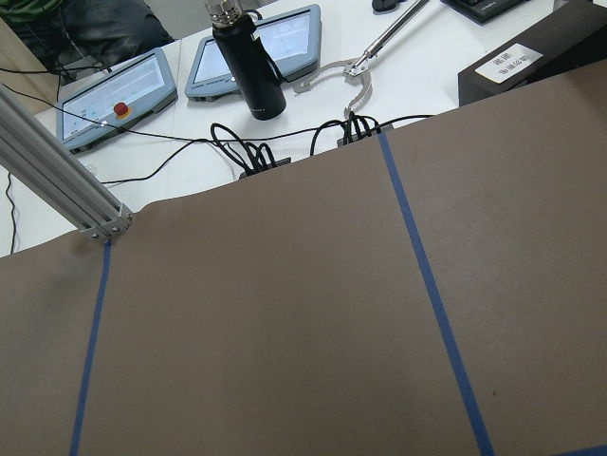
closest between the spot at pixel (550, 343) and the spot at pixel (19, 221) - The spot at pixel (550, 343)
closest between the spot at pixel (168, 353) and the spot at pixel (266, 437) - The spot at pixel (266, 437)
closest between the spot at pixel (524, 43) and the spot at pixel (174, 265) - The spot at pixel (174, 265)
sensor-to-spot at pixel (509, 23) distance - 78.3 cm
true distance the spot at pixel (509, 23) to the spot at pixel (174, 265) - 71.2 cm
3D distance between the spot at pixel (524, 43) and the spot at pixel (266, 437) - 63.6 cm
